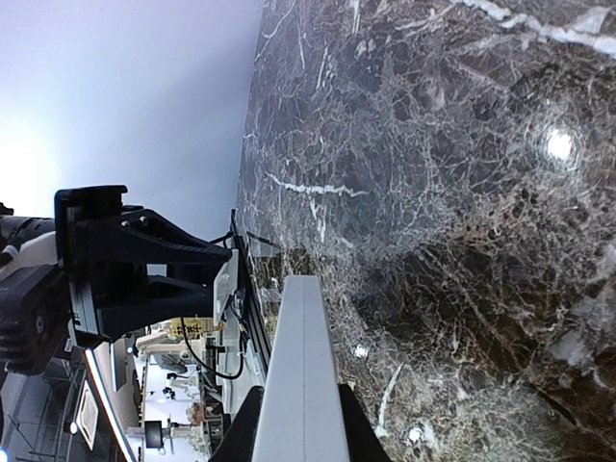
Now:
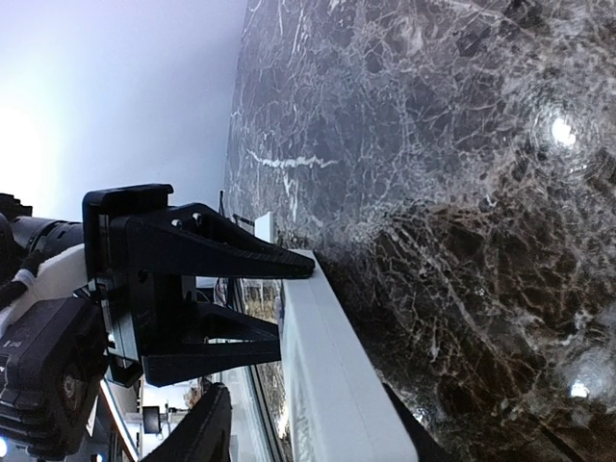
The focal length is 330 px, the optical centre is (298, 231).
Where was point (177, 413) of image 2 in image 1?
[179, 428]
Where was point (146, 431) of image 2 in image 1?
[148, 446]
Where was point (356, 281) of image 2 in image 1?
[386, 293]
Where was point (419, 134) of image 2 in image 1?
[441, 177]
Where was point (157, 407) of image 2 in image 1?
[159, 422]
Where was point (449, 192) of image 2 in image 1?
[465, 224]
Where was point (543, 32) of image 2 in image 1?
[538, 109]
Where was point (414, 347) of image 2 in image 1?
[438, 343]
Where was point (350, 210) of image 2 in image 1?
[380, 234]
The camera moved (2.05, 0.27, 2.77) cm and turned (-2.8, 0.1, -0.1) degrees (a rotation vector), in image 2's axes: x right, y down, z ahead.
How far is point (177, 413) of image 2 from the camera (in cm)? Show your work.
In image 1: (179, 428)
Lens distortion: too large to triangulate
Depth by eye ≈ 289.2 cm
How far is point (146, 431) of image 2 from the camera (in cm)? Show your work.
In image 1: (148, 446)
Lens distortion: too large to triangulate
Depth by eye ≈ 278.5 cm
